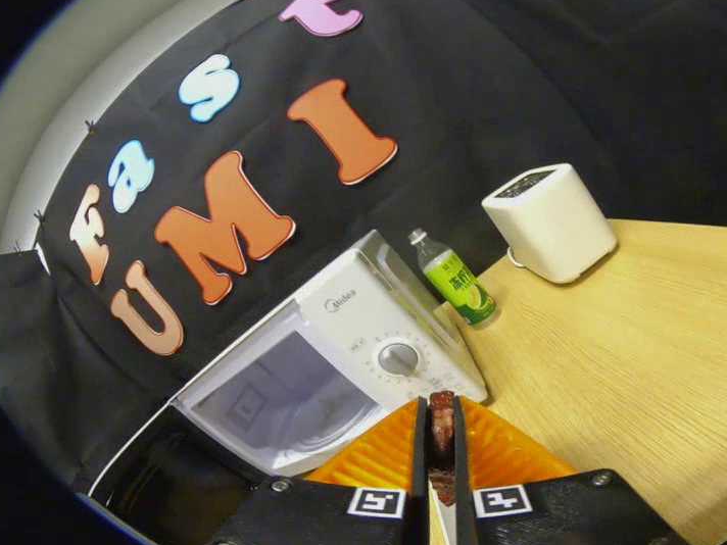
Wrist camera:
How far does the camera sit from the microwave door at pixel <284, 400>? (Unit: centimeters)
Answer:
approx. 63.2 centimeters
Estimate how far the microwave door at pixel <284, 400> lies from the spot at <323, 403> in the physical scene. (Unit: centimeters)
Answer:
approx. 11.9 centimeters
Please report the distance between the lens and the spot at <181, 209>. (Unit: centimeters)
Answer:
approx. 77.3 centimeters
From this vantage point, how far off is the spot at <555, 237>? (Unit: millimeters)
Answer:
approx. 361 millimeters
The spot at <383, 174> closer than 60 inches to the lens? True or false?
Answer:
true
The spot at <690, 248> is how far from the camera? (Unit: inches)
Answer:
approx. 9.2 inches
